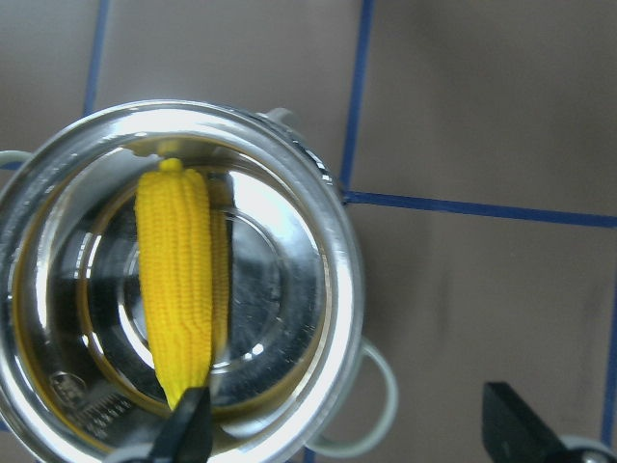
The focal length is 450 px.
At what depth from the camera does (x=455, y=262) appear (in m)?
0.412

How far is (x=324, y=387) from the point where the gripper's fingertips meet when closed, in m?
0.086

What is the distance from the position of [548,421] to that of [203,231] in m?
0.365

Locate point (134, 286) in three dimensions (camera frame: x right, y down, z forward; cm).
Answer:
(-13.2, 4.1, 33.7)

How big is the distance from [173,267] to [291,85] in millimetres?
207

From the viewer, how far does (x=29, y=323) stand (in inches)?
11.25

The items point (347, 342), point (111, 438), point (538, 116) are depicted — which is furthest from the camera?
point (538, 116)

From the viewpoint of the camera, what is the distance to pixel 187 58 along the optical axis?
1.343ft

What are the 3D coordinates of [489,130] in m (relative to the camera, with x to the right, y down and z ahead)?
(0.161, -0.092, 0.402)

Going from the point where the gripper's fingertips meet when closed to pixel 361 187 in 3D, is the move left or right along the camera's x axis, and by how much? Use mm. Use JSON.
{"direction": "right", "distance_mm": 35}

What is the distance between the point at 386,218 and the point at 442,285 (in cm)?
8.1

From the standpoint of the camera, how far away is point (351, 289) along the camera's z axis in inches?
9.58

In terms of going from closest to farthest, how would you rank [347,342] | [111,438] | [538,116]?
[347,342]
[111,438]
[538,116]

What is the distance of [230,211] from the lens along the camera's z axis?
32.9 centimetres

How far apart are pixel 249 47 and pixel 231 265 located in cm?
20.5

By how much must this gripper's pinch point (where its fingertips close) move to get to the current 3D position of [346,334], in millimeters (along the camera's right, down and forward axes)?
(8, -3, 82)

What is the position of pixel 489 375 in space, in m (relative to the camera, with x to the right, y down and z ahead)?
(0.168, 0.134, 0.419)

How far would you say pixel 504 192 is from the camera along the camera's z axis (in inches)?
15.95

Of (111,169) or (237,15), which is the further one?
(237,15)

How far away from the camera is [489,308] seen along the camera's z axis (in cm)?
41.4

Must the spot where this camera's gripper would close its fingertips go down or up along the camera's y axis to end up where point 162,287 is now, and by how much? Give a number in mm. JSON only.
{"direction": "up", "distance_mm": 22}

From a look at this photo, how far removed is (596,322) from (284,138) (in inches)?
13.74

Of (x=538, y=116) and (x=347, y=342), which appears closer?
(x=347, y=342)

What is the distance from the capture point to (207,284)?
0.306 meters

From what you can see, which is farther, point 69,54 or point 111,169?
point 69,54

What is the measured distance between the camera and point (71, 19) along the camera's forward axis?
411 mm

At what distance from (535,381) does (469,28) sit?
32.9 centimetres
